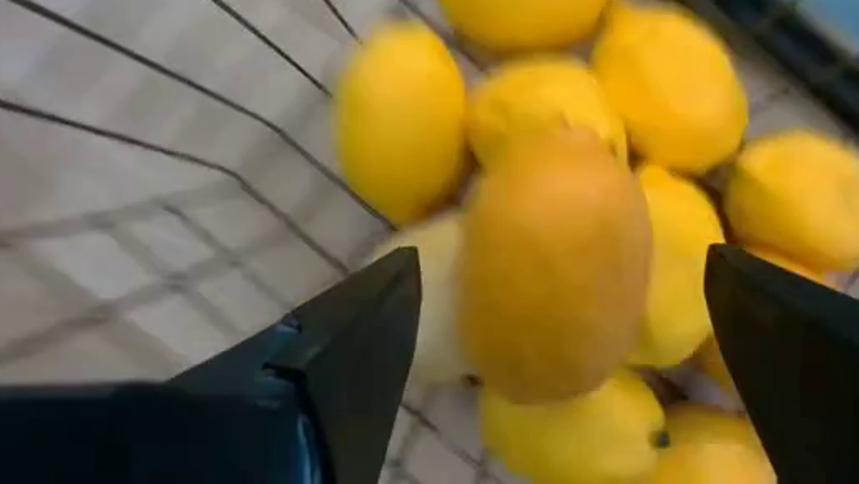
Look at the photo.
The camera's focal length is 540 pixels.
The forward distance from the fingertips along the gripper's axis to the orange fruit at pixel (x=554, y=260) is 13 mm.
